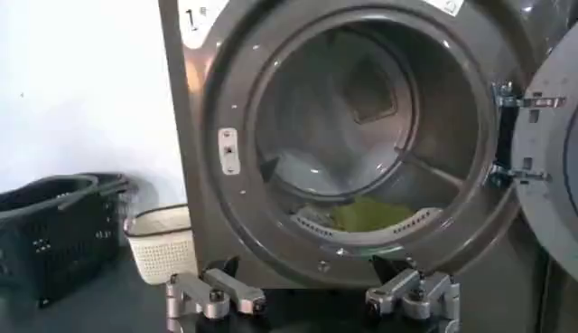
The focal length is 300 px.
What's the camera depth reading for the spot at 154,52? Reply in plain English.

59 centimetres or so.

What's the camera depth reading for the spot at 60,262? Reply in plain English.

57 centimetres or so.

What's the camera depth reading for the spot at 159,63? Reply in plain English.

60 centimetres or so.

